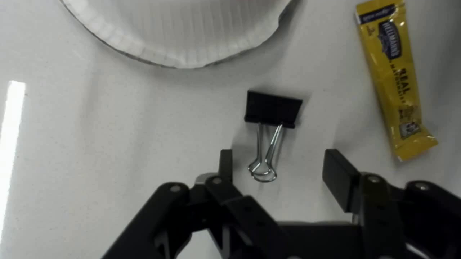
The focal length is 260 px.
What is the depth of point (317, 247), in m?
0.085
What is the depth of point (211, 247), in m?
0.182
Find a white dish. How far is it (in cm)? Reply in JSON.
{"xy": [178, 33], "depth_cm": 14.1}
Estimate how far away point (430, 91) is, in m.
0.185
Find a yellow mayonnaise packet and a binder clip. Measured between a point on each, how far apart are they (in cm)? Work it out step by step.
Yellow mayonnaise packet: pixel (381, 20), depth ≈ 16.8 cm
Binder clip: pixel (272, 110), depth ≈ 16.6 cm
Difference across the image ≈ 9.0 cm
Depth difference = 16.8 - 16.6 = 0.2 cm
Total distance = sqrt(difference across the image^2 + depth difference^2) = sqrt(9.0^2 + 0.2^2) = 9.0 cm
